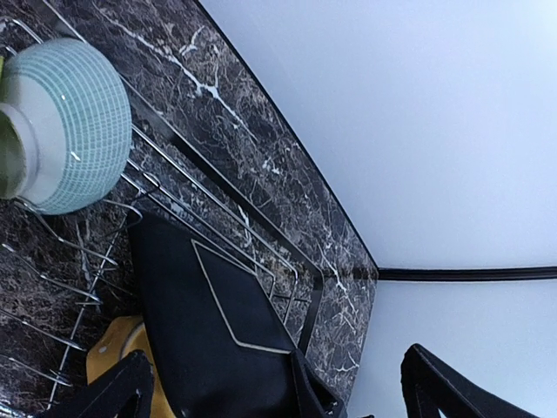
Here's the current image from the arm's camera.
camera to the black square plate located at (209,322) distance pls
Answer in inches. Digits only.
8

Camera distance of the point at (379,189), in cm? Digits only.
61

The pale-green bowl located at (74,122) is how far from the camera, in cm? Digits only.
12

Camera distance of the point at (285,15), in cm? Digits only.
36

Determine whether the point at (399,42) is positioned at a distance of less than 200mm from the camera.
No.

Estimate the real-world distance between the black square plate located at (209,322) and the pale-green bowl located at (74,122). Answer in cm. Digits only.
16

